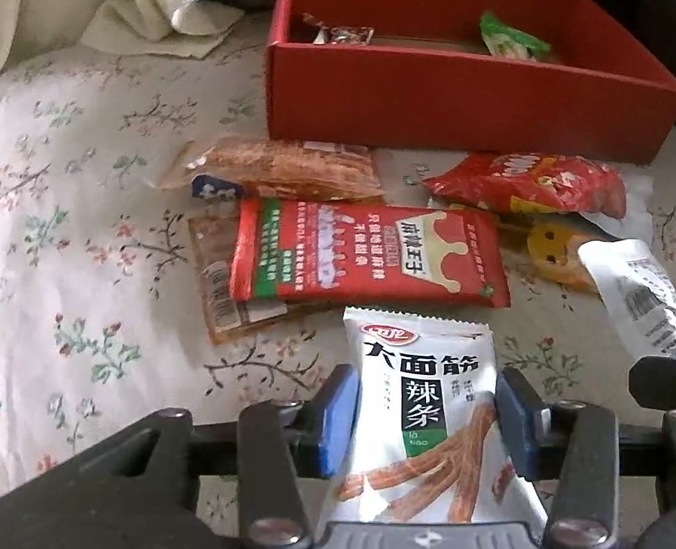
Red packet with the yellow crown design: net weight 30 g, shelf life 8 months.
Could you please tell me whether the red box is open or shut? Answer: The red box is open at the top.
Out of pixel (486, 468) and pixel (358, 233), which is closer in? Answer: pixel (486, 468)
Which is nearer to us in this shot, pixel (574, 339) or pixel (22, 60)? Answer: pixel (574, 339)
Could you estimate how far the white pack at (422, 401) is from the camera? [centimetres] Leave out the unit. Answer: 13.5
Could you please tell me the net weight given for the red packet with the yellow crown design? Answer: 30 g
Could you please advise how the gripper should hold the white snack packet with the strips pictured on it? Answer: Grip it gently by its sides so that the packet doesn't burst and the contents aren't crushed.
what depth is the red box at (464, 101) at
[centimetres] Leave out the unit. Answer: 29.2
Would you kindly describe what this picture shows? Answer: A gripper is around a white snack packet, with other colourful snack packets and an open red box on a floral cloth behind it.
